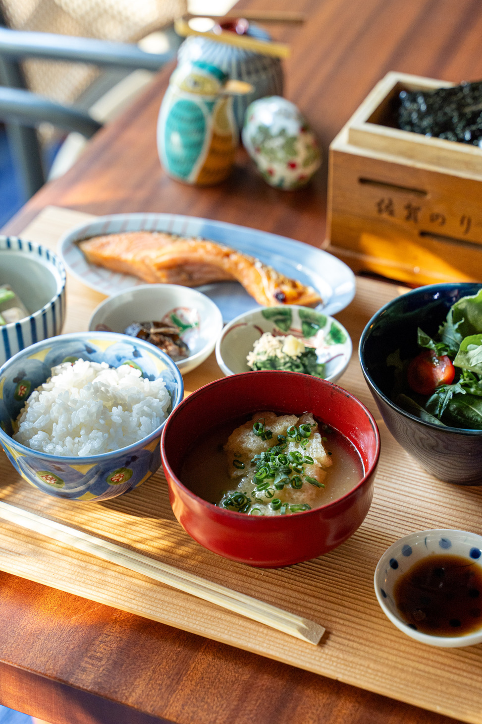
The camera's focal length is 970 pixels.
the ceramic penguin figurine at (197, 124) ↔ the grilled salmon fillet at (194, 266) distance	145 mm
sensor-to-red lacquer soup bowl at (269, 530) distance	511 mm
the small white sauce dish at (285, 326) z-depth	680 mm
the white oval plate at (223, 233) depth value	771 mm
